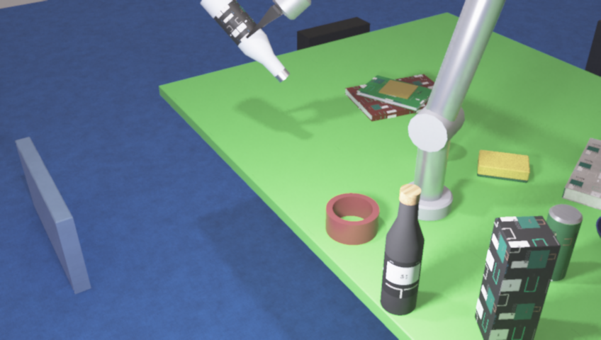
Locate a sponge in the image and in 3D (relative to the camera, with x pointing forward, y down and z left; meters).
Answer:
(503, 166), at (1.347, -0.007, -0.431)

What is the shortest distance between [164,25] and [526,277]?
3945mm

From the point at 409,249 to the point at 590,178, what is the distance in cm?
57.1

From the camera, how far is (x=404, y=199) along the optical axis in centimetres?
92.7

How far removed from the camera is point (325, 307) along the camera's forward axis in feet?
7.227

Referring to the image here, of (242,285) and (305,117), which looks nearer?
(305,117)

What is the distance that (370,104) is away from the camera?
1610 mm

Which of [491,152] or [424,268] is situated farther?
[491,152]

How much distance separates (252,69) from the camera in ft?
5.986

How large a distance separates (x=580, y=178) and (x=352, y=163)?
47.6cm

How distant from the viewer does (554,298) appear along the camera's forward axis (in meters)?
1.065

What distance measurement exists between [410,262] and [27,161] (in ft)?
6.096

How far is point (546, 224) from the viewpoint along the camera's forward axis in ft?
2.960

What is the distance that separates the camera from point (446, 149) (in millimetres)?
1177

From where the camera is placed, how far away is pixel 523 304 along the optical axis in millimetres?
925

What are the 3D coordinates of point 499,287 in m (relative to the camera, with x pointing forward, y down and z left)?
(0.912, 0.168, -0.286)

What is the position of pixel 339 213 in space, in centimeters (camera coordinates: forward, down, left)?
(124.1, 8.5, -7.6)

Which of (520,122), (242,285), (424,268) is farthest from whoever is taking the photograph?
(242,285)
